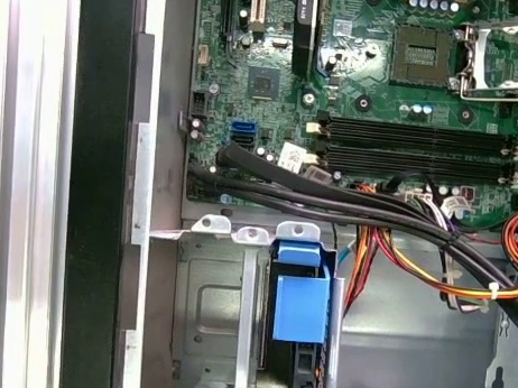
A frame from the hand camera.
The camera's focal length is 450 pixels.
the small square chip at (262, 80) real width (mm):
22
